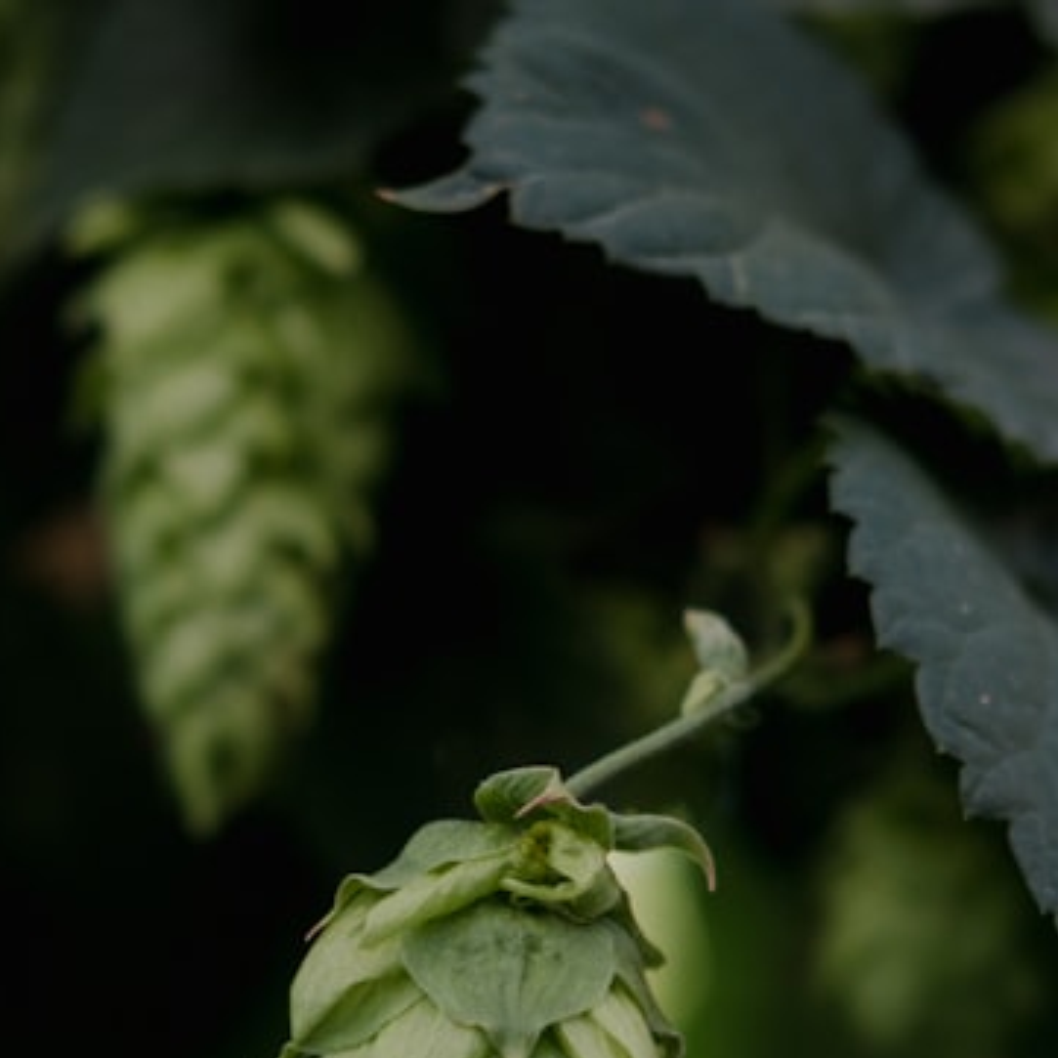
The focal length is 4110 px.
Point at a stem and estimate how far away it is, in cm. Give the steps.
Location: (687, 722)
Edge pixels: (561, 792), (810, 649)
Size in the image = √((810 - 561)² + (792 - 649)²) = 287 px
Actual size ≈ 1.6 cm
Depth = focal length × actual size / size in the image = 4110 × 1.6 / 287 = 22.9 cm
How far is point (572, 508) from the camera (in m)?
0.298
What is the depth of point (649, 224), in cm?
24.3
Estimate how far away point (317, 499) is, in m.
0.275
